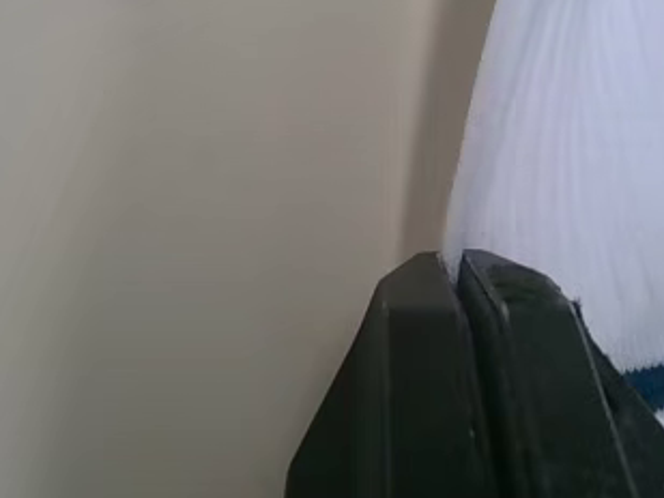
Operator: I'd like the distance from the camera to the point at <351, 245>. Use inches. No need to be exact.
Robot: roughly 5 in
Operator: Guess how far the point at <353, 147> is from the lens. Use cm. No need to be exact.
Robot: roughly 13 cm
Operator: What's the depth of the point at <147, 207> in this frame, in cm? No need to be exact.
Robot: roughly 13 cm
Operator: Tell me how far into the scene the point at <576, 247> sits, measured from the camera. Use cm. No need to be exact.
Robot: roughly 11 cm
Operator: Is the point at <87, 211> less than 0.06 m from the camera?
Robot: no
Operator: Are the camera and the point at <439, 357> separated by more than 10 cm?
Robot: no
